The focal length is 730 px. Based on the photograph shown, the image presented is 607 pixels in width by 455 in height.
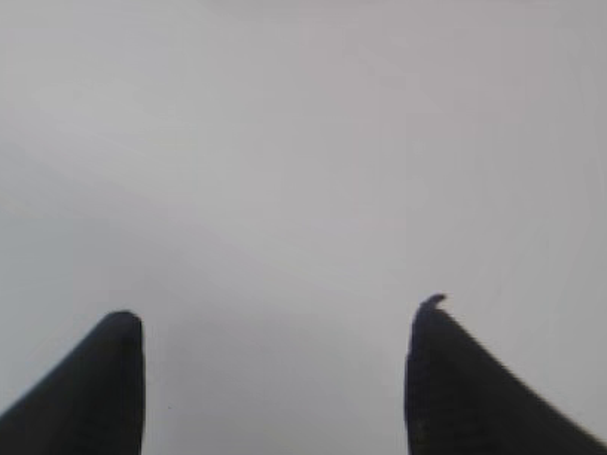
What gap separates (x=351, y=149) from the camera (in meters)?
0.318

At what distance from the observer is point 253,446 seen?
31.4 cm

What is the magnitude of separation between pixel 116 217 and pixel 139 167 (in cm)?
2.3

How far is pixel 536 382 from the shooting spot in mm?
343

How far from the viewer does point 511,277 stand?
33.8 cm

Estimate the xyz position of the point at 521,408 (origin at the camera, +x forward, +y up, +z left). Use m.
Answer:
(0.091, -0.021, -0.026)

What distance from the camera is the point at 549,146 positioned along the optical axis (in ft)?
1.114

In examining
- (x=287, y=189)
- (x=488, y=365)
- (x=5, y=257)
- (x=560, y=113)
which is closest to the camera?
(x=488, y=365)

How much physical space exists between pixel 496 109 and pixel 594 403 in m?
0.141

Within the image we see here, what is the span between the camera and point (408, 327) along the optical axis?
32.8 centimetres

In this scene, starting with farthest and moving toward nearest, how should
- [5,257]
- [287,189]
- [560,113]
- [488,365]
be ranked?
[560,113], [287,189], [5,257], [488,365]

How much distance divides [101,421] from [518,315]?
27.5 cm

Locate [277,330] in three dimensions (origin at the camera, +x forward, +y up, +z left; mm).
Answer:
(314, -44, 11)

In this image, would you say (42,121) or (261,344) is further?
(261,344)

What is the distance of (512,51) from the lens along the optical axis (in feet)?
1.092

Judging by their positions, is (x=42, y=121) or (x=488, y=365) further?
(x=42, y=121)

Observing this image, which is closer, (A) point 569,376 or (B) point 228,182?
(B) point 228,182

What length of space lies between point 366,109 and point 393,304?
86mm

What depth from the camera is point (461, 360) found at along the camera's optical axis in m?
0.102

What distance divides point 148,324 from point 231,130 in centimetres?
8.8

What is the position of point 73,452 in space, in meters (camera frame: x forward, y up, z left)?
(0.083, -0.025, 0.026)

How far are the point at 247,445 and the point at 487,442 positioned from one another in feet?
0.786

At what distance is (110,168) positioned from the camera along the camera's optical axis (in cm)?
29.4
